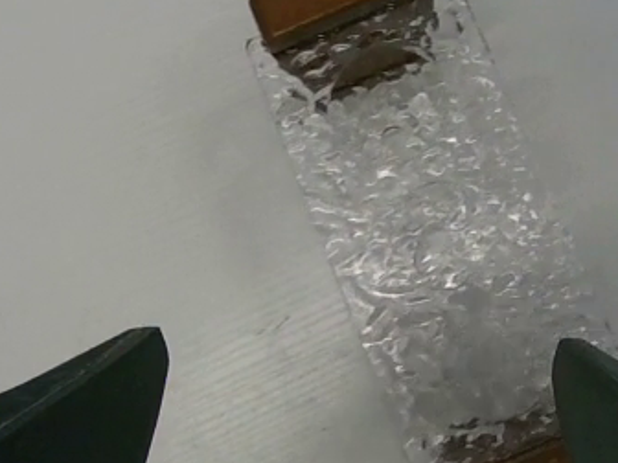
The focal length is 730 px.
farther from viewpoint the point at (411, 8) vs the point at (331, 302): The point at (331, 302)
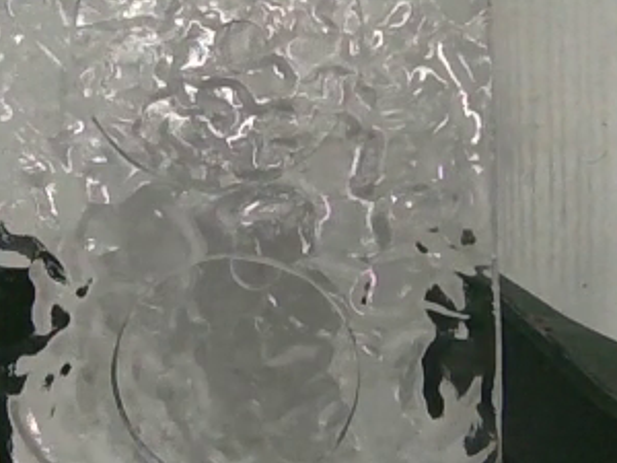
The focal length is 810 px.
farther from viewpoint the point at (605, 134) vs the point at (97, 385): The point at (605, 134)
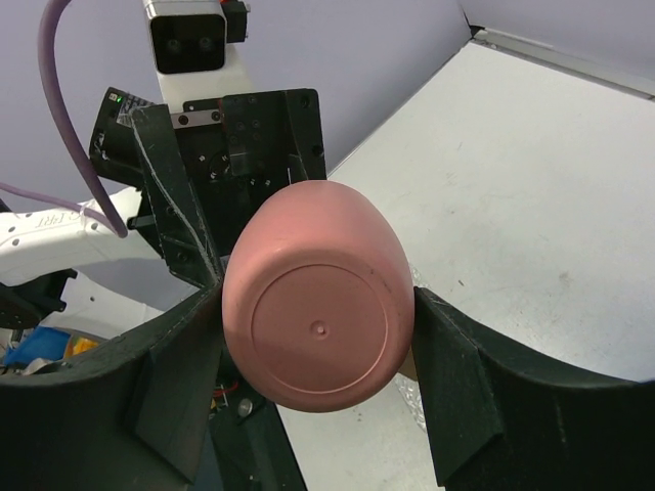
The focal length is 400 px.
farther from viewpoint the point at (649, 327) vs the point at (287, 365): The point at (649, 327)
